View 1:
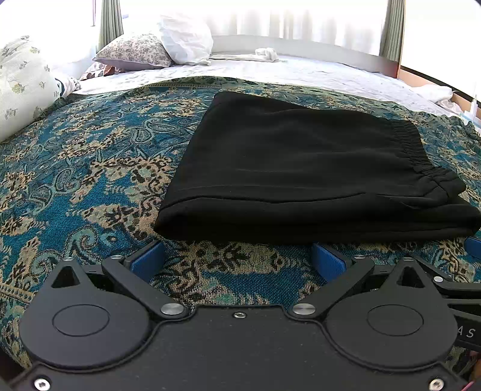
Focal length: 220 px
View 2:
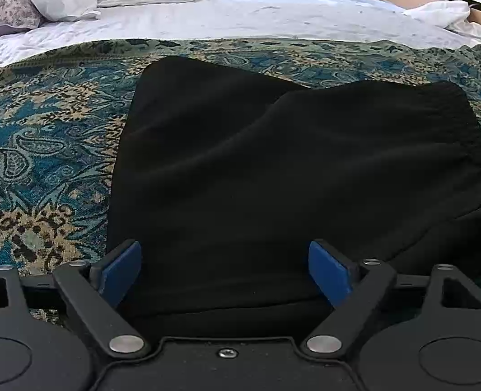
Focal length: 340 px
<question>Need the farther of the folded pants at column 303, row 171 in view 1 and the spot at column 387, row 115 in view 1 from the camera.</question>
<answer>The spot at column 387, row 115 in view 1</answer>
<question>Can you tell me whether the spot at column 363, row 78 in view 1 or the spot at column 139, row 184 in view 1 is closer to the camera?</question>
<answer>The spot at column 139, row 184 in view 1</answer>
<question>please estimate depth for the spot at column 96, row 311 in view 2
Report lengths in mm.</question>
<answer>71 millimetres</answer>
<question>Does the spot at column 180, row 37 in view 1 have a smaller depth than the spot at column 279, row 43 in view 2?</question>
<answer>No</answer>
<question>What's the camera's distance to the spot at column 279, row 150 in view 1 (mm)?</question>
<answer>230 millimetres</answer>
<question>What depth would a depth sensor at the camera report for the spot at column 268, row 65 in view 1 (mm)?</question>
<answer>908 millimetres</answer>
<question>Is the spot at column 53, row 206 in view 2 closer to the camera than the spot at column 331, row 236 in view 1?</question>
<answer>No</answer>
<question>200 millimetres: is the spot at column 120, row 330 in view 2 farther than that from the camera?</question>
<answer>No</answer>
